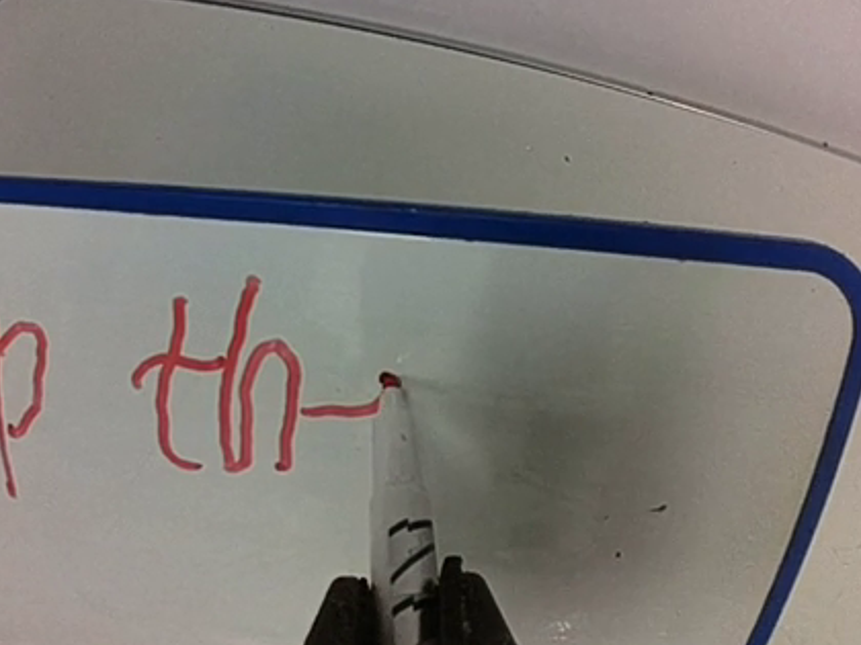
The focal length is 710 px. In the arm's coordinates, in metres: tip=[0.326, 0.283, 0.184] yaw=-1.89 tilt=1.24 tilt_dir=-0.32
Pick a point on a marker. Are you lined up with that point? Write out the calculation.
Marker: pixel (406, 568)
Going straight down, the gripper lands at: (419, 605)
Error right in the image: about -0.002 m
Error up in the image: about 0.003 m
Image right, in the arm's axes = (cos(yaw), sin(yaw)) = (cos(-1.89), sin(-1.89)) = (-0.314, -0.949)
Image up, in the arm's axes = (-sin(yaw), cos(yaw)) = (0.949, -0.314)
Move = error right * image right + error up * image up = -0.002 * (-0.314, -0.949) + 0.003 * (0.949, -0.314) = (0.003, 0.001) m
Goal = tip + move = (0.326, 0.283) + (0.003, 0.001) = (0.329, 0.284) m
Length of the move = sqrt(0.003^2 + 0.001^2) = 0.003 m
Lined up (within 0.02 m)? 0.003 < 0.02, so yes
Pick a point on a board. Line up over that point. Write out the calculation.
Board: pixel (101, 388)
Going straight down, the gripper lands at: (419, 605)
Error right in the image: about -0.073 m
Error up in the image: about 0.056 m
Image right, in the arm's axes = (cos(yaw), sin(yaw)) = (cos(-1.89), sin(-1.89)) = (-0.314, -0.949)
Image up, in the arm's axes = (-sin(yaw), cos(yaw)) = (0.949, -0.314)
Move = error right * image right + error up * image up = -0.073 * (-0.314, -0.949) + 0.056 * (0.949, -0.314) = (0.076, 0.052) m
Goal = tip + move = (0.326, 0.283) + (0.076, 0.052) = (0.402, 0.335) m
Length of the move = sqrt(0.076^2 + 0.052^2) = 0.092 m
Lined up before the move (within 0.02 m)? 0.092 >= 0.02, so no
